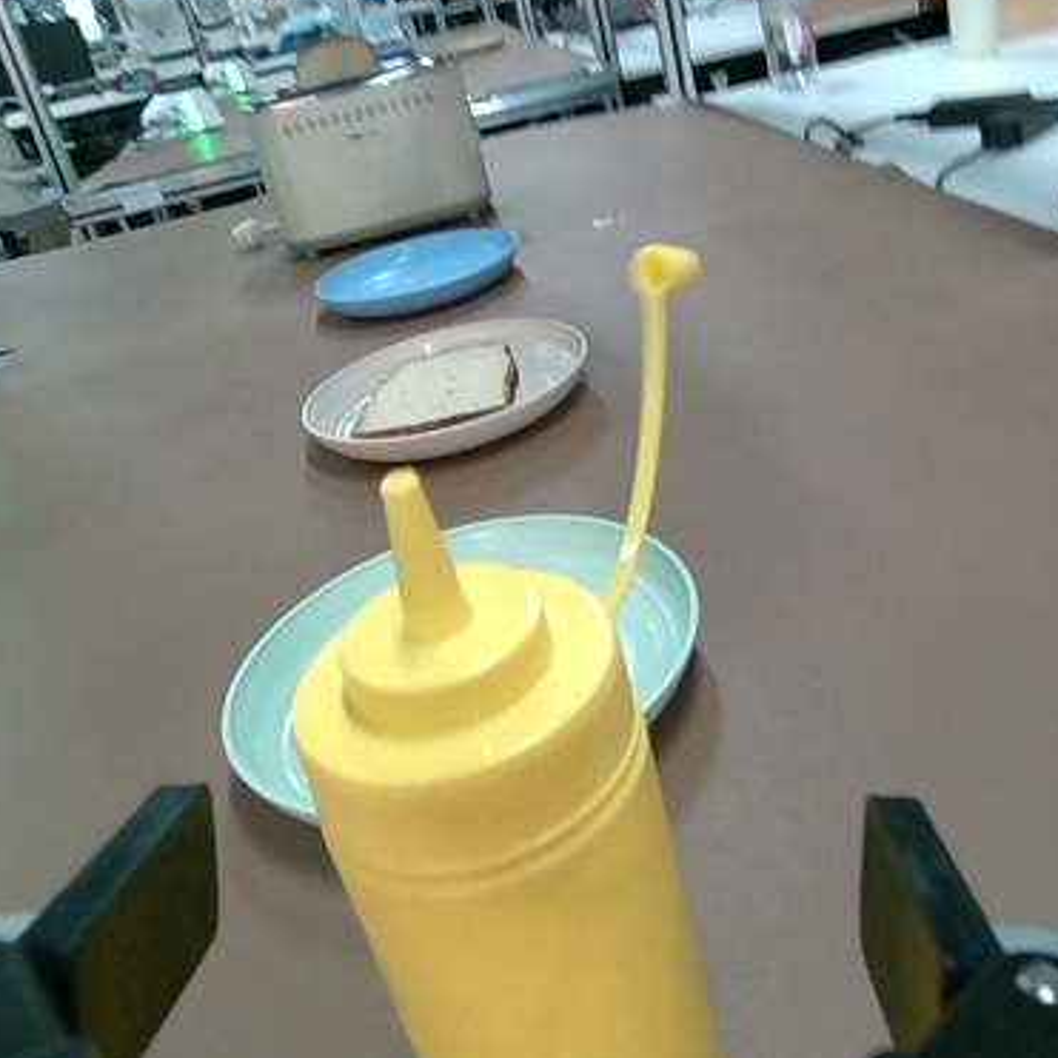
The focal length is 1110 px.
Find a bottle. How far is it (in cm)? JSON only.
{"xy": [466, 720], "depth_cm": 18.1}
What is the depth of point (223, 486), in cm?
71.9
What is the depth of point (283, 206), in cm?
123.9
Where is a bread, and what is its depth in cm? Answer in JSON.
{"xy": [466, 383], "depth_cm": 75.8}
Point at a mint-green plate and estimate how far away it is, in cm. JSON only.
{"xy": [563, 543], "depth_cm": 52.6}
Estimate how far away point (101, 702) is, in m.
0.51
